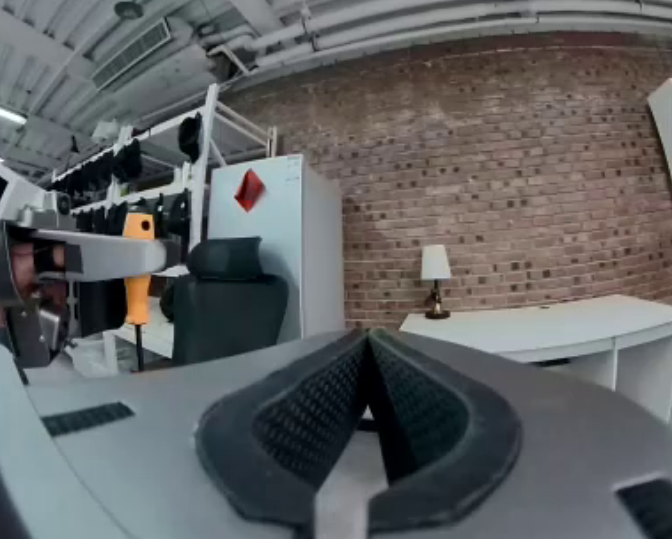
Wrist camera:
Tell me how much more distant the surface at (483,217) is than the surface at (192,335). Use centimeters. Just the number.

39

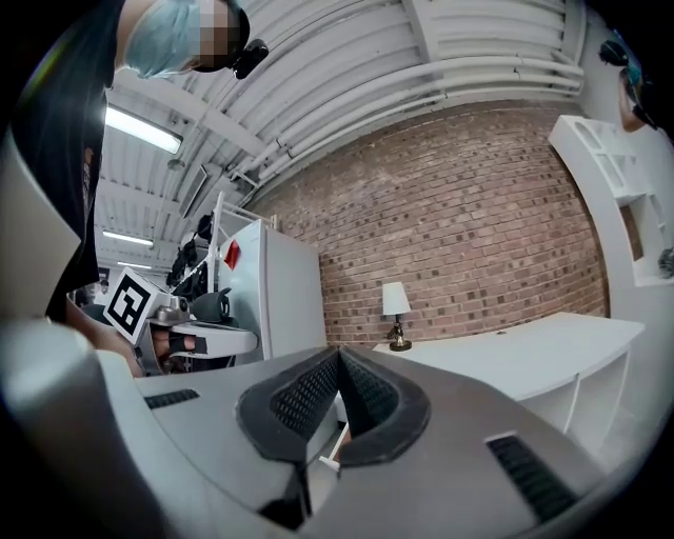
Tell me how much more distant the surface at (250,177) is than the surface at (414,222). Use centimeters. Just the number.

78

